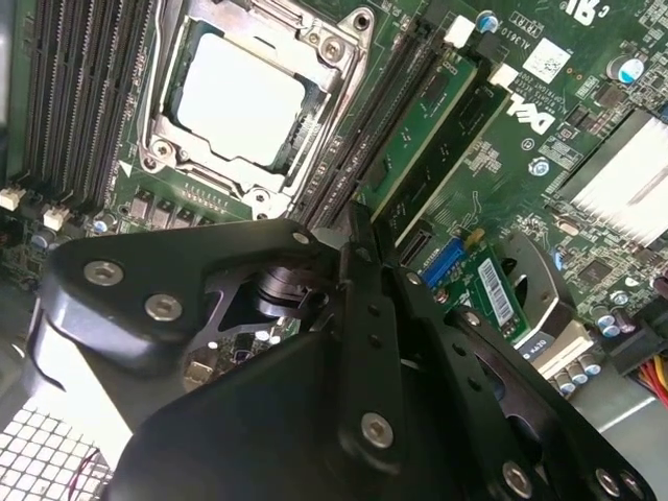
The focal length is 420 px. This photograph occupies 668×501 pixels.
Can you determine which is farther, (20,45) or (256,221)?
(20,45)

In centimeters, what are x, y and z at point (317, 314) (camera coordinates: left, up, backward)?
(0.4, -1.9, -11.7)

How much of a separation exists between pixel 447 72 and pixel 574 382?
0.188 m

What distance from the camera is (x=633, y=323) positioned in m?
0.204

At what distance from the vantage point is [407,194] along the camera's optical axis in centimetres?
17.0

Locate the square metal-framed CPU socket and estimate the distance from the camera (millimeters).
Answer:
(245,99), 161 millimeters

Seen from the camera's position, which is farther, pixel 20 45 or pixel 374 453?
pixel 20 45

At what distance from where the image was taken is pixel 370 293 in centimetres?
10.5

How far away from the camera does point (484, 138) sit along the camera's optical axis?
169 millimetres

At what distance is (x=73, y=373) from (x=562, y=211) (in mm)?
189

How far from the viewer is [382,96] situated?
0.530ft

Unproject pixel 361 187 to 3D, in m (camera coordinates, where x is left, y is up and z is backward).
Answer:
(-0.013, 0.026, -0.182)

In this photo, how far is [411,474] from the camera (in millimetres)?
67

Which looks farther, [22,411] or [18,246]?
[18,246]

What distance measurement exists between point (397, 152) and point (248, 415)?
4.89 inches

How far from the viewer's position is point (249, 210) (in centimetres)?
19.6

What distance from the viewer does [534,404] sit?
99 mm

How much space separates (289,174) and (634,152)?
0.136 metres
